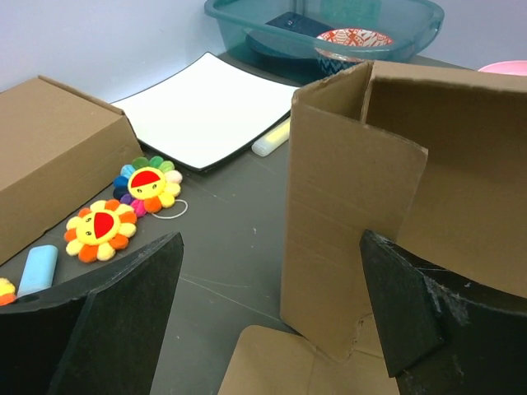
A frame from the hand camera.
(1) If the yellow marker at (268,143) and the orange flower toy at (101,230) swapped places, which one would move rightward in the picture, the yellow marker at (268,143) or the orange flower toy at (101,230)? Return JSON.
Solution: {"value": "the orange flower toy"}
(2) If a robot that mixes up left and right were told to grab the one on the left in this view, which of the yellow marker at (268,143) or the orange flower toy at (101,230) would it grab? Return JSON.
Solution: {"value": "the yellow marker"}
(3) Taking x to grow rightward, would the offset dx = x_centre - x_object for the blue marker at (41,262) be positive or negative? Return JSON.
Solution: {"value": "positive"}
